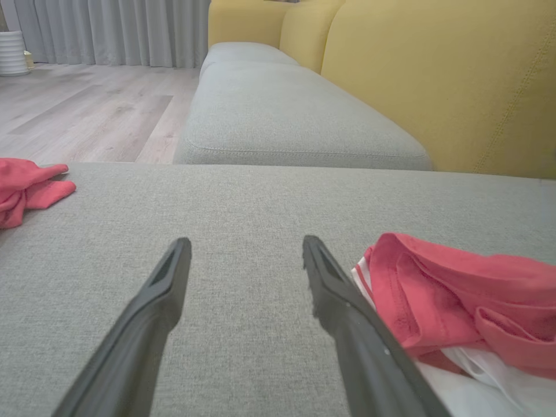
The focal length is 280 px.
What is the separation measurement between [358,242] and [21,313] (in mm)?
268

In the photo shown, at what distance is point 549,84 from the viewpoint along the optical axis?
528 mm

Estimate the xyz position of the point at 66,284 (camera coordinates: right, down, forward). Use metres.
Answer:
(-0.157, 0.057, 0.189)

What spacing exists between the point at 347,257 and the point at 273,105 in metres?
0.551

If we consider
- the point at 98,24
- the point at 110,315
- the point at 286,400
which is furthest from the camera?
the point at 98,24

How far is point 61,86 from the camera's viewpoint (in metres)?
2.152

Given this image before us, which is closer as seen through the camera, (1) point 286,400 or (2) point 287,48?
(1) point 286,400

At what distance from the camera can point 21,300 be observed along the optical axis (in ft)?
0.568

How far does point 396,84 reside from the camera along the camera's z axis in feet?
2.838

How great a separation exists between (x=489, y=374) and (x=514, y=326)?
2.9 centimetres

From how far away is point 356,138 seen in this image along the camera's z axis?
2.046 ft

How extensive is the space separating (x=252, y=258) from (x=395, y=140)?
538 millimetres

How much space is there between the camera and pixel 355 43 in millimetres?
1141

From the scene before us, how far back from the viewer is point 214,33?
2473mm

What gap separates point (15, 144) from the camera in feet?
3.904

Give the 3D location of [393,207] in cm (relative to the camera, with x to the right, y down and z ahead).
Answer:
(12.7, -0.1, 32.8)

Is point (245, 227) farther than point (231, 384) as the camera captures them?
Yes
